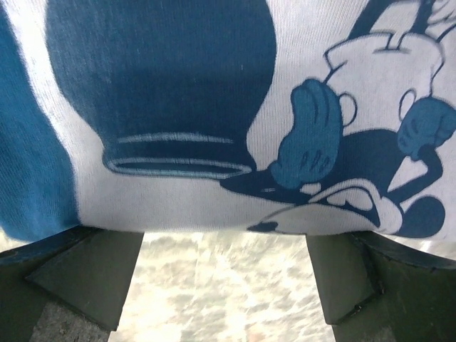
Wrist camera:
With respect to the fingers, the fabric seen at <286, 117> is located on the right.
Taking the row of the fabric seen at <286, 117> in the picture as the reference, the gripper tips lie below it.
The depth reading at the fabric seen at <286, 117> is 10 cm.
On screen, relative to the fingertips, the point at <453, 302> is lower.
